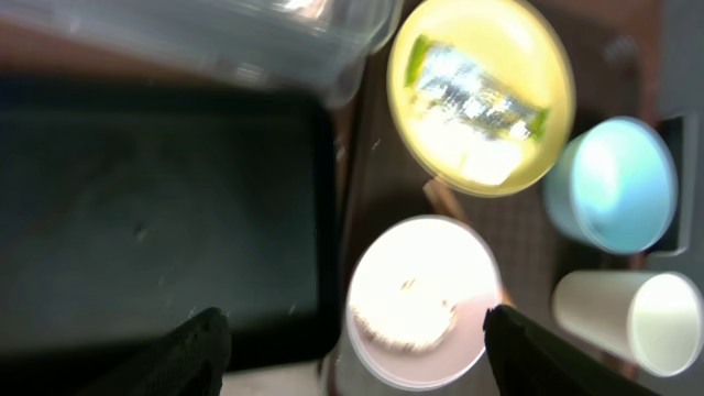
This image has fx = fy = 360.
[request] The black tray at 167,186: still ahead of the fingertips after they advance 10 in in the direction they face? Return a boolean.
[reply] false
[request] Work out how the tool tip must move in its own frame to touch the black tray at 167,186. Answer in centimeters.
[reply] 13.3 cm left, then 3.2 cm down, then 16.1 cm forward
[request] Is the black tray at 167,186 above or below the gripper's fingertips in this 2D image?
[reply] above
